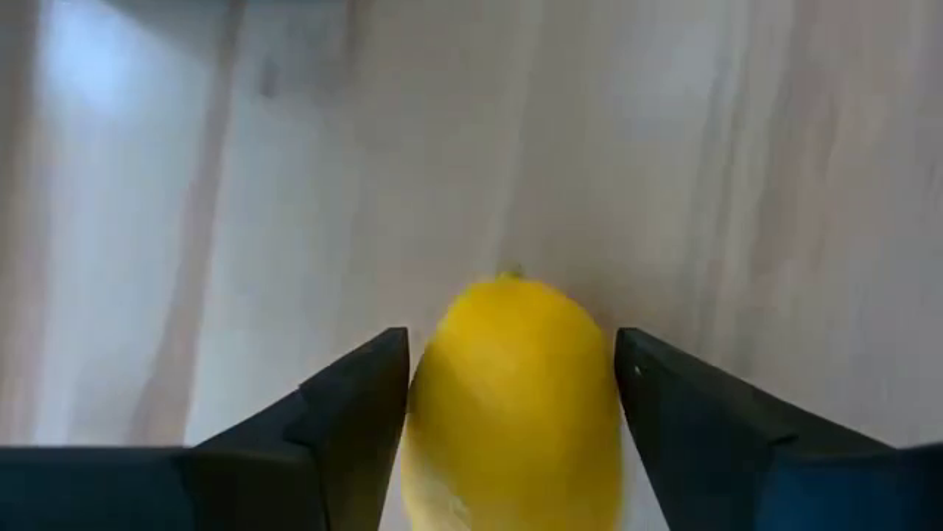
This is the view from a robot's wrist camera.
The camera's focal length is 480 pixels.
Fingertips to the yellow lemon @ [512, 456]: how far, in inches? 1.0
